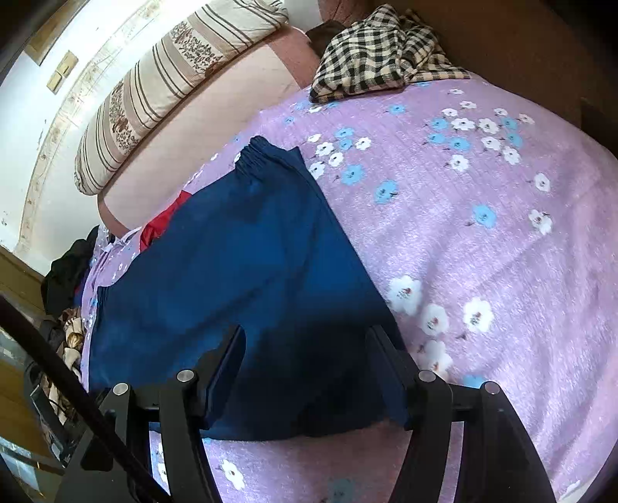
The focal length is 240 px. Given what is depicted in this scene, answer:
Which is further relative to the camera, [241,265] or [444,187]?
[241,265]

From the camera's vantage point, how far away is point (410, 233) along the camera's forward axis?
0.149 meters

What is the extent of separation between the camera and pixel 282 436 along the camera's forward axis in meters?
0.121

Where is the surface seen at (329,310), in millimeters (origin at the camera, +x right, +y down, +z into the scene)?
(13, 23, 130)

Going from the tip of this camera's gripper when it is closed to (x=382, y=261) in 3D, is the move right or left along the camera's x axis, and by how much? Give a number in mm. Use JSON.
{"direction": "right", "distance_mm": 49}

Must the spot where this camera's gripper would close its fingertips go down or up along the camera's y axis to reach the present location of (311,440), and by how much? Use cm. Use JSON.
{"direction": "down", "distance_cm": 6.7}

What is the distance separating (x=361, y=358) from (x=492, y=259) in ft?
0.318

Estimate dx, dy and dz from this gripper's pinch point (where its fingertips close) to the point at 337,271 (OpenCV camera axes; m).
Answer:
(0.017, -0.035, 0.008)

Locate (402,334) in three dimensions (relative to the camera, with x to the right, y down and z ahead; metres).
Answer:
(0.054, 0.037, 0.122)

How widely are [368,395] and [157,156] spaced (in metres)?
0.639

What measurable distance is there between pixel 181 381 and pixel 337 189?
0.192 metres

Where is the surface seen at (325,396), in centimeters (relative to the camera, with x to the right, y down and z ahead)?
(1.0, 6.9, 11.4)

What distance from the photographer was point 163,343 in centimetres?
20.9

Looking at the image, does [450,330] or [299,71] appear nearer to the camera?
[450,330]

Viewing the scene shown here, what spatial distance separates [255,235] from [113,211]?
0.628m

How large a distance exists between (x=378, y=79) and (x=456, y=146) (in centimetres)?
15.3

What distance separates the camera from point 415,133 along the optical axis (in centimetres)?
19.0

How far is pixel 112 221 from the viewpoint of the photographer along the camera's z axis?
54.4cm

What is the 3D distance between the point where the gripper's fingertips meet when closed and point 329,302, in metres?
0.021

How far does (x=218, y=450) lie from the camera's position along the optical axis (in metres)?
0.136

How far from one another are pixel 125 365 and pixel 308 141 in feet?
1.262

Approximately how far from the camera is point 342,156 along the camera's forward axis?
22.5 cm

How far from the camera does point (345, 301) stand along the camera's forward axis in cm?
12.7

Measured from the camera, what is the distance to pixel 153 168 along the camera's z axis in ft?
1.566

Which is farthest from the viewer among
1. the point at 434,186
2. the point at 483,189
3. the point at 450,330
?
the point at 434,186

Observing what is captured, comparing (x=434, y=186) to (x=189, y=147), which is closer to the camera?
(x=434, y=186)

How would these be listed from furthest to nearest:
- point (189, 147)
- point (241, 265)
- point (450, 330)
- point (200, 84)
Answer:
point (189, 147), point (200, 84), point (241, 265), point (450, 330)
